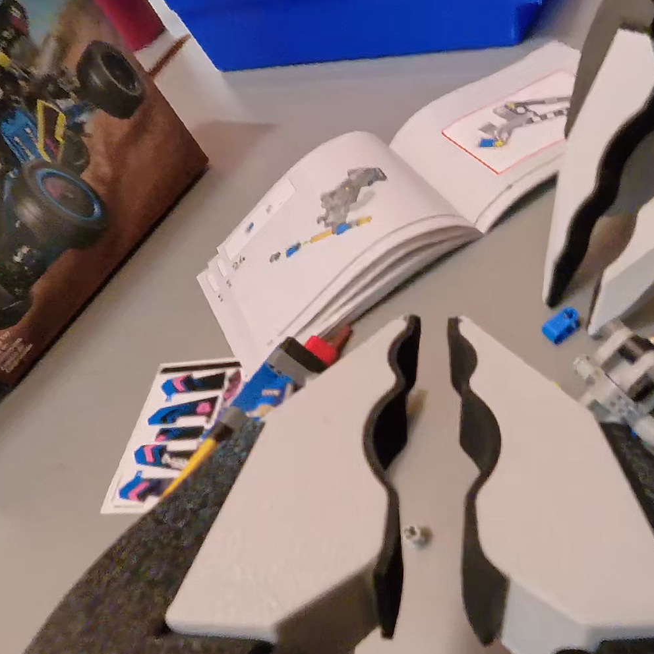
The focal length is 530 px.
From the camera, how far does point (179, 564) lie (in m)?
0.07

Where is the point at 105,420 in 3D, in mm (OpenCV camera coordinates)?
(-105, 50, 294)

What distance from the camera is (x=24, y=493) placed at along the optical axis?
0.940 feet

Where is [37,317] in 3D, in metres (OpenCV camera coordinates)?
(-0.155, -0.001, 0.342)

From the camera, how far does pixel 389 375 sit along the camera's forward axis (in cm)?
10.8

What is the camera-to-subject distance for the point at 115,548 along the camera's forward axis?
79 mm

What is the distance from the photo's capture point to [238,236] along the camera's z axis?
331mm

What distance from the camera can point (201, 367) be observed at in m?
0.29

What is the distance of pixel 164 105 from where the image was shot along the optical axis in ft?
1.23

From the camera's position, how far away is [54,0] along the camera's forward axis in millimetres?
323

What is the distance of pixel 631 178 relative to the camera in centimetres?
20.1
